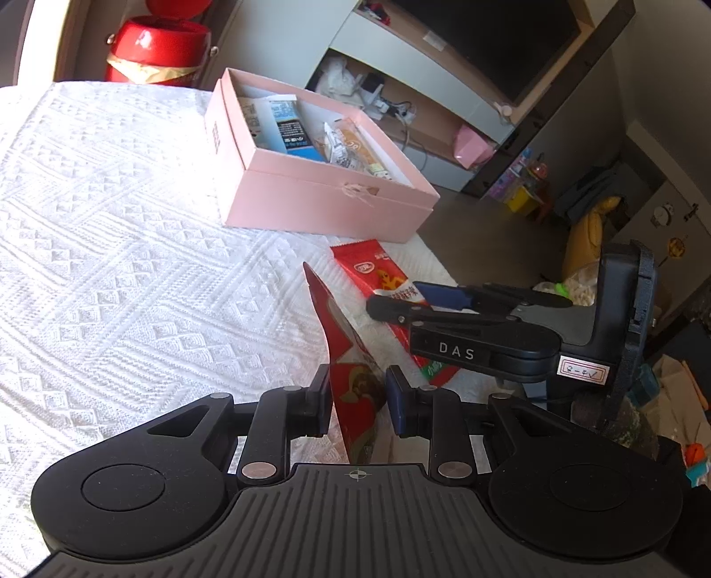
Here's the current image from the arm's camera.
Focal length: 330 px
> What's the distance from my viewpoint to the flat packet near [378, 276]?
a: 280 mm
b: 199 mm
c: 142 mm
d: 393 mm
a: 280 mm
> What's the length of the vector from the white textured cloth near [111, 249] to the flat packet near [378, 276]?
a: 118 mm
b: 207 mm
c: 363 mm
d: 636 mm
b: 207 mm
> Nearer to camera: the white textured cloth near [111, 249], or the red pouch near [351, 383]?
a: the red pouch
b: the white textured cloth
a: the red pouch
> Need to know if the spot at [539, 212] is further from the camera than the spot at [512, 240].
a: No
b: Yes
b: Yes
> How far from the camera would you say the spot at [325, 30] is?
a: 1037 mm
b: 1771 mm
a: 1037 mm
